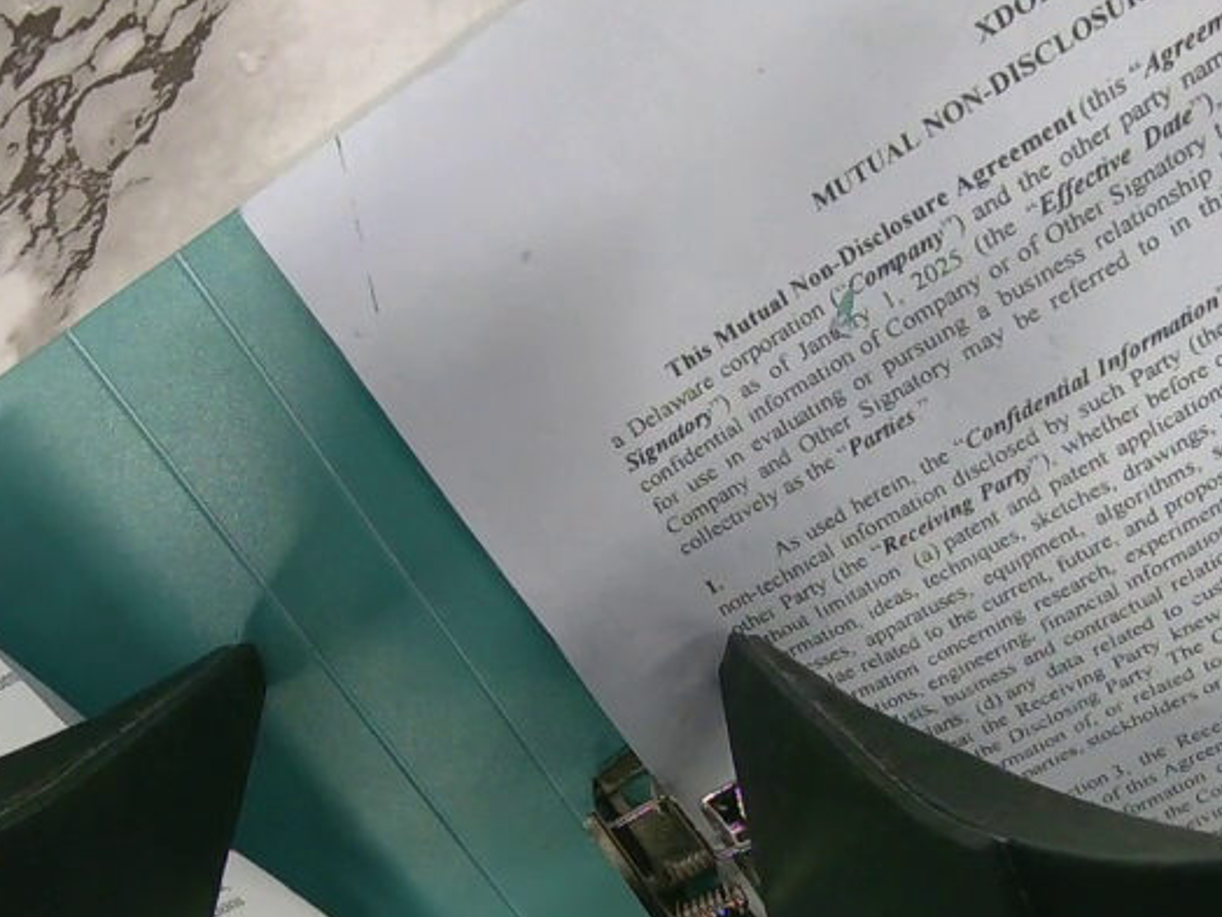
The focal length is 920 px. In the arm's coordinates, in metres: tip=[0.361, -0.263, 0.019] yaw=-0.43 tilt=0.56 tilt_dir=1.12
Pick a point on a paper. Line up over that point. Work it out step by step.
Paper: pixel (815, 311)
Going straight down, the gripper lands at: (494, 651)
Gap right in the picture ~ 0.047 m
Gap up in the picture ~ 0.055 m
Picture right, in the arm's axes = (cos(yaw), sin(yaw)) = (cos(-0.43), sin(-0.43)) = (0.909, -0.417)
Picture up, in the arm's axes = (-sin(yaw), cos(yaw)) = (0.417, 0.909)
Move = gap right * picture right + gap up * picture up = 0.047 * (0.909, -0.417) + 0.055 * (0.417, 0.909) = (0.066, 0.030) m
Goal = tip + move = (0.361, -0.263) + (0.066, 0.030) = (0.427, -0.233) m
Length of the move = sqrt(0.066**2 + 0.030**2) = 0.072 m
Lined up before moving (within 0.02 m)? 0.072 >= 0.02, so no
